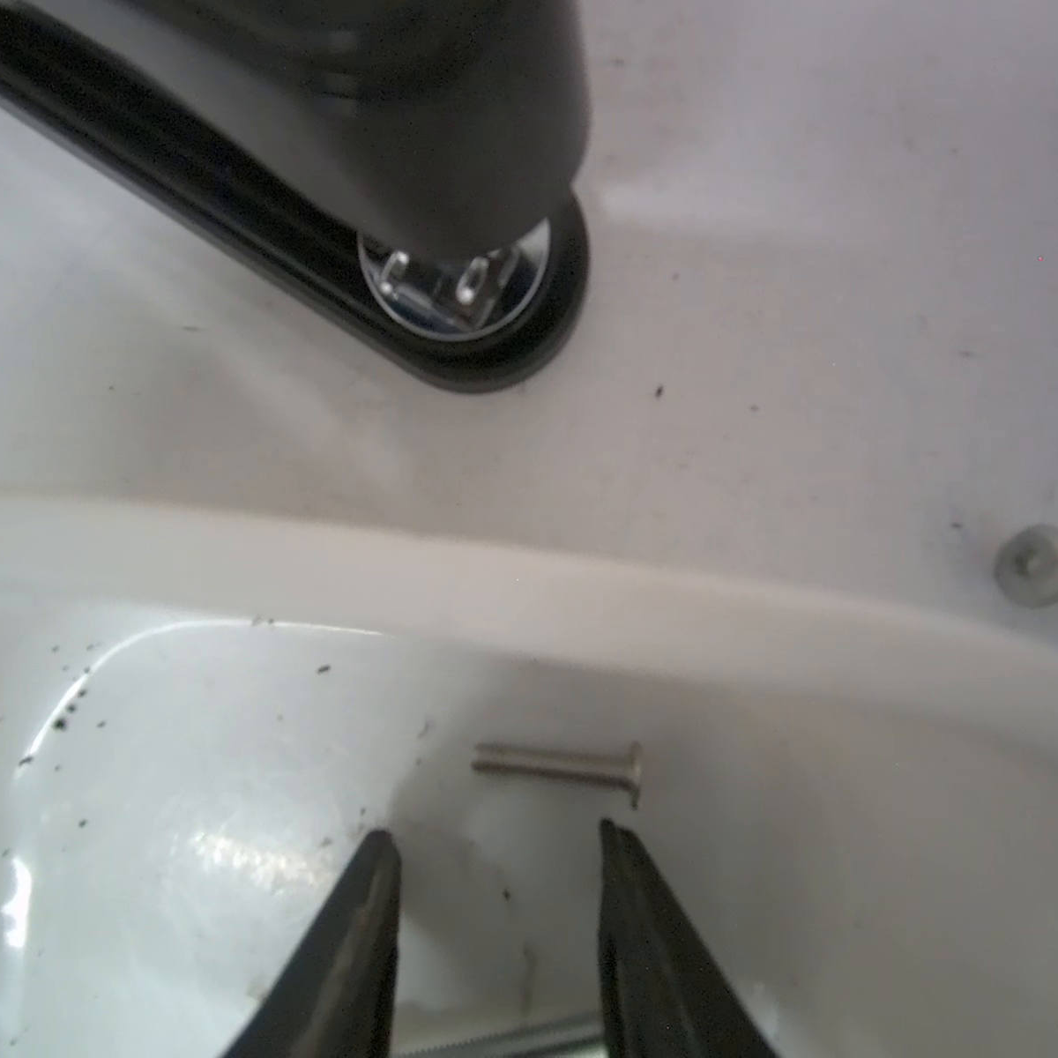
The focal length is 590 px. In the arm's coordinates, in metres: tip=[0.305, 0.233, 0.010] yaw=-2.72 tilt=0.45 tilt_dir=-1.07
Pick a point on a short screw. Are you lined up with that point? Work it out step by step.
Short screw: at (558, 759)
Spot straight below the gripper: (487, 856)
Offset right in the picture ≈ 0.011 m
Offset up in the picture ≈ 0.016 m
Picture right, in the arm's axes = (cos(yaw), sin(yaw)) = (cos(-2.72), sin(-2.72)) = (-0.912, -0.409)
Picture up, in the arm's axes = (-sin(yaw), cos(yaw)) = (0.409, -0.912)
Move = offset right × picture right + offset up × picture up = 0.011 × (-0.912, -0.409) + 0.016 × (0.409, -0.912) = (-0.003, -0.019) m
Target = tip + move = (0.305, 0.233) + (-0.003, -0.019) = (0.302, 0.214) m
Length of the move = √((-0.003)² + (-0.019)²) = 0.019 m
Lined up (within 0.02 m)? 0.019 < 0.02, so yes
